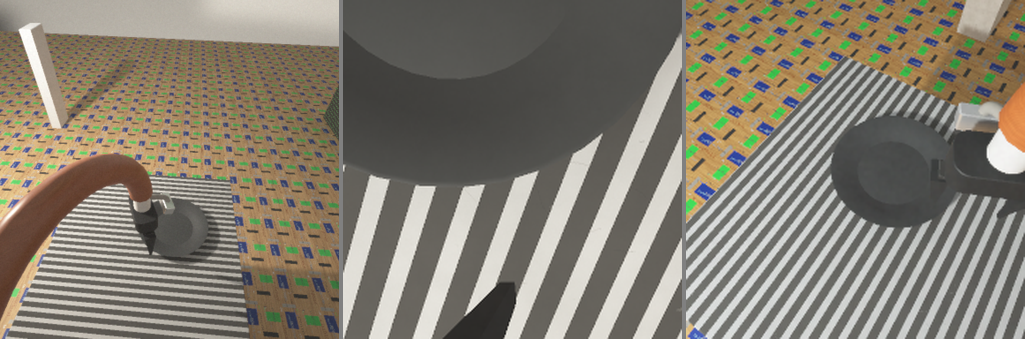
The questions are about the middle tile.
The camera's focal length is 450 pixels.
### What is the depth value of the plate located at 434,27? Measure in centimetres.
23.8cm

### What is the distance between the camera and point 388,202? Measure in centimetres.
27.4cm

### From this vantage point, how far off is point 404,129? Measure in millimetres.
245mm

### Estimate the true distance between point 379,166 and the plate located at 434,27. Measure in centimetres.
7.4cm

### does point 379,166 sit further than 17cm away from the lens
yes

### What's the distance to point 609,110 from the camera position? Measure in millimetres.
211mm

